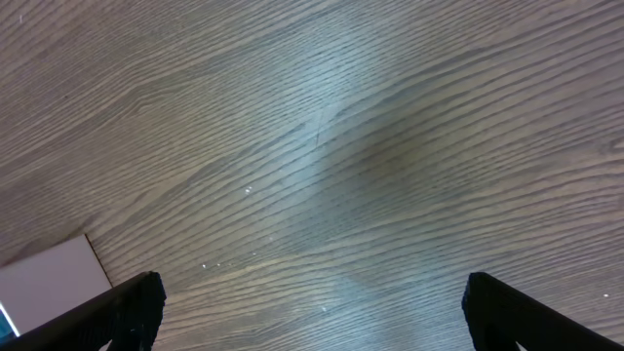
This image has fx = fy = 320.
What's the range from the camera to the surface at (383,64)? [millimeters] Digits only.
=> 288
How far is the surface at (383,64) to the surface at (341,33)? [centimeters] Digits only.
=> 4.8
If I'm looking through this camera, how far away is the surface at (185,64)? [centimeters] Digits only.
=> 31.6
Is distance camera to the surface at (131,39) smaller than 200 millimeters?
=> No
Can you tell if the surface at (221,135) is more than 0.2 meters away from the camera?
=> Yes
